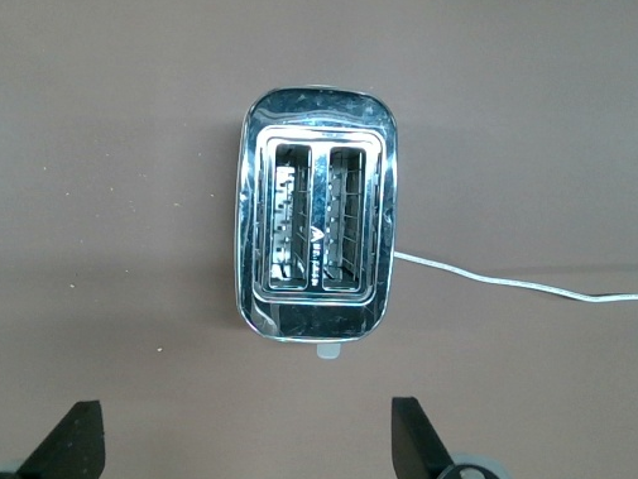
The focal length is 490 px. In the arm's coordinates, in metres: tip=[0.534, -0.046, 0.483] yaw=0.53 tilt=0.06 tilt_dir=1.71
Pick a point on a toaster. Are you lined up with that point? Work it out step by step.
Toaster: at (317, 229)
Going straight down, the gripper lands at: (258, 273)
Gap right in the picture ≈ 0.057 m
Gap up in the picture ≈ 0.041 m
Picture right, in the arm's axes = (cos(yaw), sin(yaw)) = (cos(0.53), sin(0.53)) = (0.863, 0.506)
Picture up, in the arm's axes = (-sin(yaw), cos(yaw)) = (-0.506, 0.863)
Move = gap right × picture right + gap up × picture up = 0.057 × (0.863, 0.506) + 0.041 × (-0.506, 0.863) = (0.028, 0.064) m
New position = tip + move = (0.534, -0.046) + (0.028, 0.064) = (0.562, 0.018) m
Length of the move = √(0.028² + 0.064²) = 0.070 m
Lined up (within 0.02 m)? 0.070 ≥ 0.02, so no
